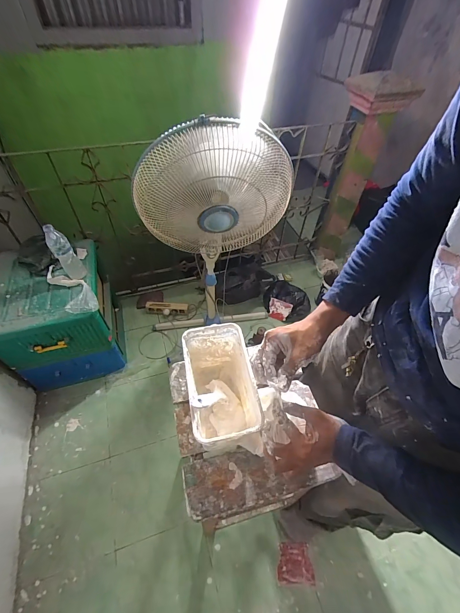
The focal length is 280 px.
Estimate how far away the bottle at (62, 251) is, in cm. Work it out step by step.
Edge pixels: (45, 224), (82, 279)
True size ≈ 23.7 cm
Apparent size = √((82 - 45)² + (279 - 224)²) = 66 px
Depth = focal length × true size / apparent size = 280 × 23.7 / 66 = 100.5 cm
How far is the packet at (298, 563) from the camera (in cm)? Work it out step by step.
Edge pixels: (296, 542), (296, 584)
True size ≈ 14.0 cm
Apparent size = 584 - 542 = 42 px
Depth = focal length × true size / apparent size = 280 × 14.0 / 42 = 93.3 cm
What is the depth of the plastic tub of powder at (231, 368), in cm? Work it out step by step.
Edge pixels: (210, 325), (233, 447)
True size ≈ 23.2 cm
Apparent size = √((233 - 210)² + (447 - 325)²) = 124 px
Depth = focal length × true size / apparent size = 280 × 23.2 / 124 = 52.4 cm
